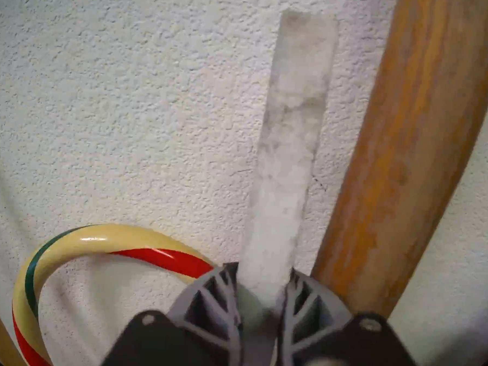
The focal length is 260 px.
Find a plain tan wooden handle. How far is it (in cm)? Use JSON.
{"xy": [451, 19], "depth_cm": 5.5}
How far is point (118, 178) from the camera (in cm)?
17.4
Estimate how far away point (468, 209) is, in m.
0.158
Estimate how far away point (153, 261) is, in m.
0.178
